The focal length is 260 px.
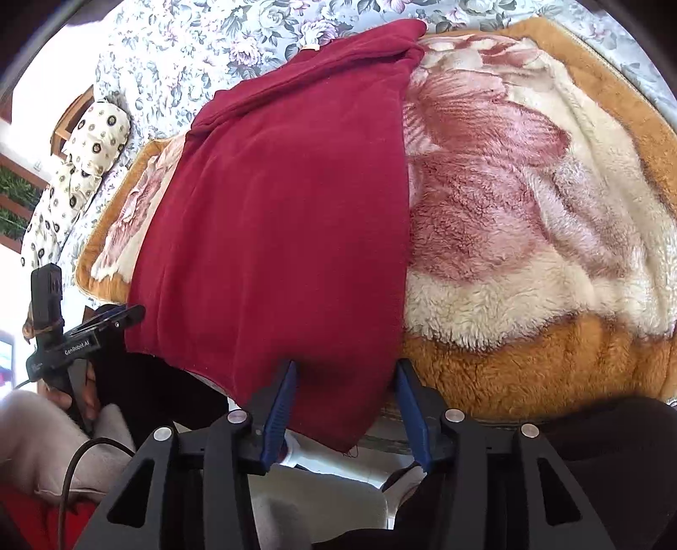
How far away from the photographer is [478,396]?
10.0 cm

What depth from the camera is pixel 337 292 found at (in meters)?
0.125

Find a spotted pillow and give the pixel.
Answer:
(84,160)

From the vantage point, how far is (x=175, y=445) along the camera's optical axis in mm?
61

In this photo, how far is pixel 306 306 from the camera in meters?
0.128

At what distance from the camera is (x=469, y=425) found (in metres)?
0.068

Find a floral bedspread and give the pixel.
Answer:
[190,55]

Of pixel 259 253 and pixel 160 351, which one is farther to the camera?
pixel 160 351

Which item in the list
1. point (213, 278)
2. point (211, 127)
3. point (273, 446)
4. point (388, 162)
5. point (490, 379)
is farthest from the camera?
point (211, 127)

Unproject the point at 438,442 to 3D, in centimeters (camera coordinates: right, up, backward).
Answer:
(3.0, -4.4, -6.8)

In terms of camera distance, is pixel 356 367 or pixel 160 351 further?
pixel 160 351

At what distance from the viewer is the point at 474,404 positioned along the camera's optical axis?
0.330 feet

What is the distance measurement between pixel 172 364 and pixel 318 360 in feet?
0.483

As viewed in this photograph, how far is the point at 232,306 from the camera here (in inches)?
6.28

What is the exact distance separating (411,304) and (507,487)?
86 millimetres

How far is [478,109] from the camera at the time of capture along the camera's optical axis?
0.122 metres

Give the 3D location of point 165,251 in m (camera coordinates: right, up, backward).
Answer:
(-0.190, 0.053, -0.233)

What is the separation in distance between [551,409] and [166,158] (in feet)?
2.298

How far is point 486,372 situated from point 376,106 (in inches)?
7.14
